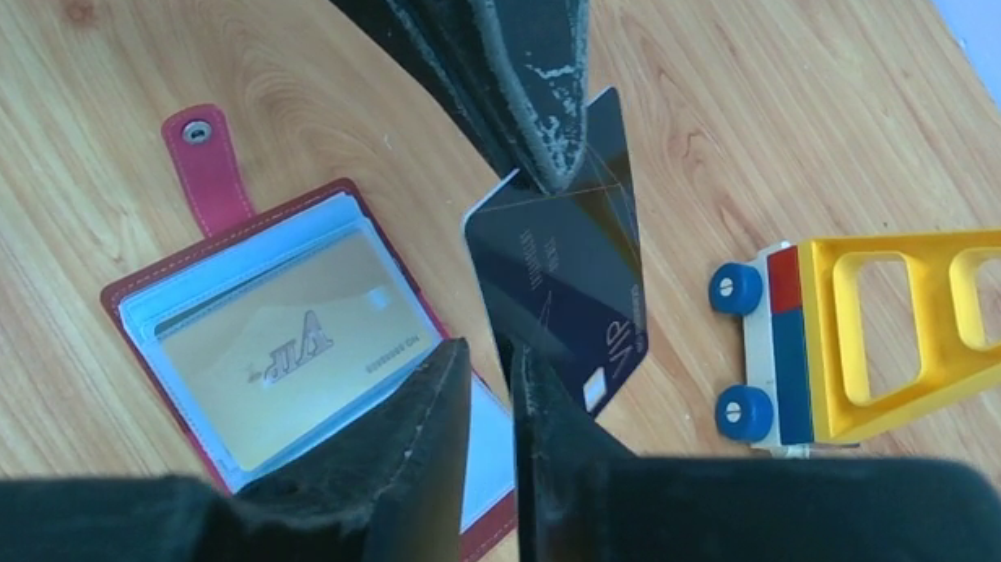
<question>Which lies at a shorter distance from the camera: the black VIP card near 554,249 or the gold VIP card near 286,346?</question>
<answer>The black VIP card</answer>
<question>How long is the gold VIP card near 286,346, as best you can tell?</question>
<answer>Roughly 8.6 cm</answer>
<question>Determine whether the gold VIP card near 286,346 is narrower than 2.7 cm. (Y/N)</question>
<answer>N</answer>
